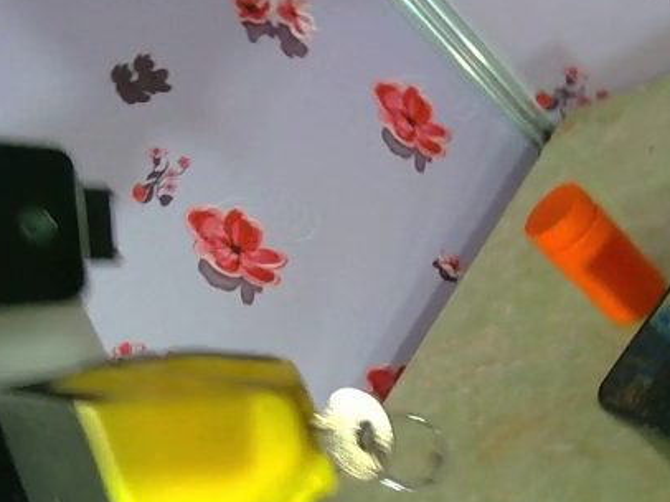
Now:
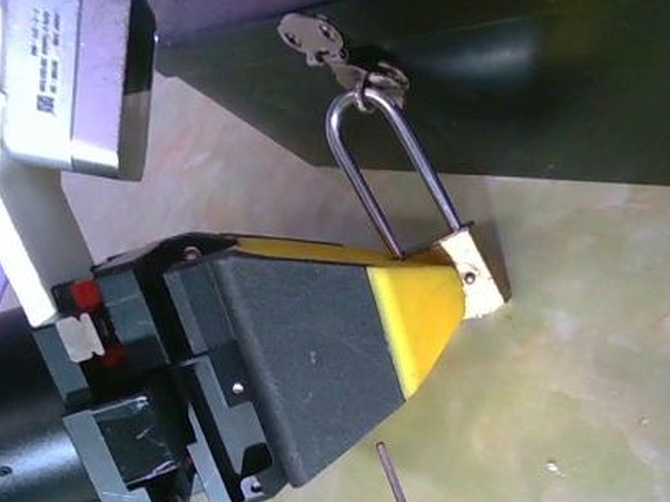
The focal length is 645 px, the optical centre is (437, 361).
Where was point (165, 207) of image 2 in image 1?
[525, 477]
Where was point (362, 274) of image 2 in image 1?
moved
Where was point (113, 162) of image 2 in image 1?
moved
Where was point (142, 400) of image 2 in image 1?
moved
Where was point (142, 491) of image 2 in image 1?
moved
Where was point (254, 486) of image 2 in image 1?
out of view
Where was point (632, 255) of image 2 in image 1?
out of view
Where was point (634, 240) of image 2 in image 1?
out of view
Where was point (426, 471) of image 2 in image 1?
out of view
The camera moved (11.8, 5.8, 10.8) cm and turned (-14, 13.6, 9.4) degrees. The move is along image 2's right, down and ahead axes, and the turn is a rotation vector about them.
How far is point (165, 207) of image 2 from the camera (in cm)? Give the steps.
Same point in image 1: (525, 477)
Lens distortion: small
With the camera's turn undone = (525, 477) rotated by (14, -13.6, -9.4) degrees = (375, 315)
Parallax in x = 375 - 165 = 210 px
Pixels from centre = 375 - 437 = -62 px
Depth = (focal length * move right - pixels from centre * move ahead) / parallax = (645 * 11.8 - (-62) * 10.8) / 210 = (7611 - (-669.6)) / 210 = 8280.6 / 210 = 39.4 cm
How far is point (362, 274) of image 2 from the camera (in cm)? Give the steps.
Same point in image 1: it moved, so can't triangulate
Depth ~ 15.7 cm
